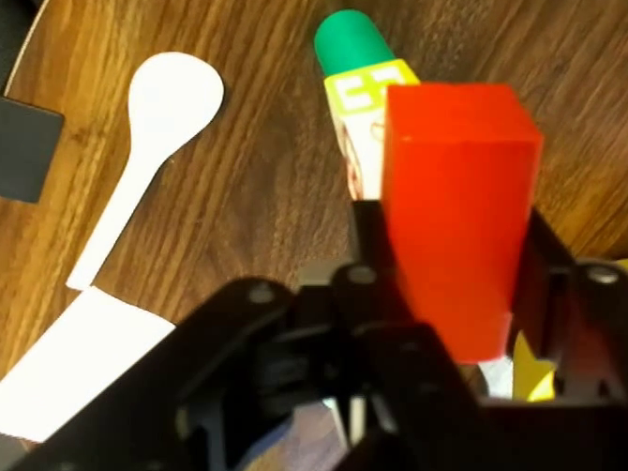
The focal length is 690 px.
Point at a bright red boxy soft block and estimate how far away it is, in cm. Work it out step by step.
Position in the image: (464, 198)
Edges: (384, 218), (527, 227)
Apparent size = √((527 - 384)² + (227 - 218)²) = 143 px
Actual size ≈ 3.1 cm
Depth = focal length · actual size / apparent size = 690 · 3.1 / 143 = 15.0 cm
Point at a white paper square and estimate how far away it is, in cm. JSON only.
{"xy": [73, 366], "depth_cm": 38.3}
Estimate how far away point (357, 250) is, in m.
0.141
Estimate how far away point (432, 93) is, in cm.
15.7
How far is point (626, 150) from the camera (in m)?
0.367
